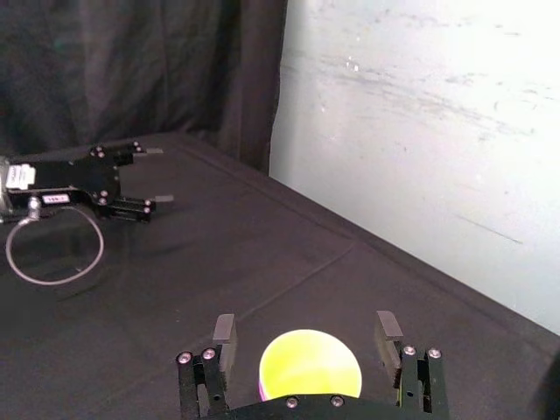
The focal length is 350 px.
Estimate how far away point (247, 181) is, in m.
0.645
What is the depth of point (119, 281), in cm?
40.0
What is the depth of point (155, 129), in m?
0.825
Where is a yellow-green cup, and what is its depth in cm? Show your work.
Location: (304, 362)
Edges: (260, 366), (357, 362)
Size in pixels = √((357 - 260)² + (366 - 362)²) = 97 px
True size ≈ 6.2 cm
Depth = focal length · true size / size in pixels = 350 · 6.2 / 97 = 22.4 cm
